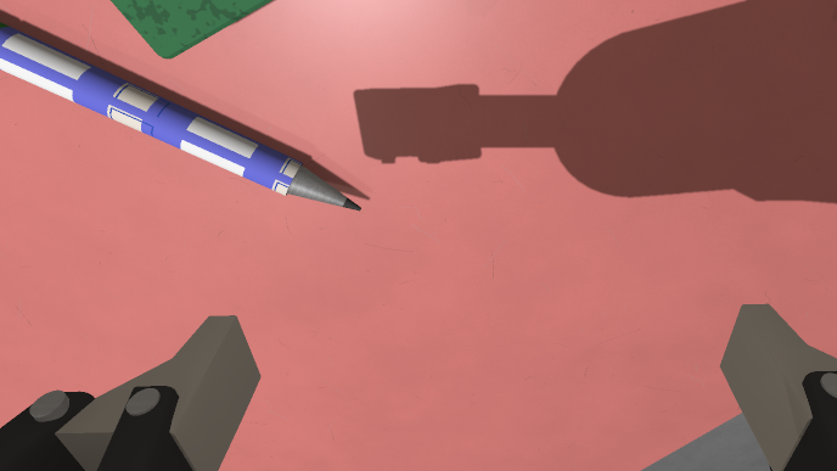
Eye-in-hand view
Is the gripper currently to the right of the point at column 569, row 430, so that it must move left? no
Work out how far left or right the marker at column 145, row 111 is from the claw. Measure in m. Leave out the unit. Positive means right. -0.111
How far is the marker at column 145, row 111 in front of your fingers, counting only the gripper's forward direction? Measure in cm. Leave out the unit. 8.0
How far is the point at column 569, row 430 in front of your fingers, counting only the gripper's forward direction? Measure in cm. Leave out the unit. 9.0
